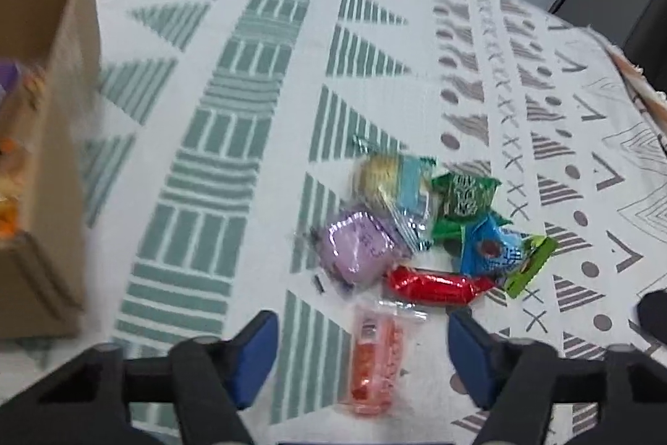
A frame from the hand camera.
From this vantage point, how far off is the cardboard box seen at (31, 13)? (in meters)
0.22
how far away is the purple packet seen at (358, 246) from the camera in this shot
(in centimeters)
25
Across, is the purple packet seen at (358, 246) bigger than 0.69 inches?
Yes.
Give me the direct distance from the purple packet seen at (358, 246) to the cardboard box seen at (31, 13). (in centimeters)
26
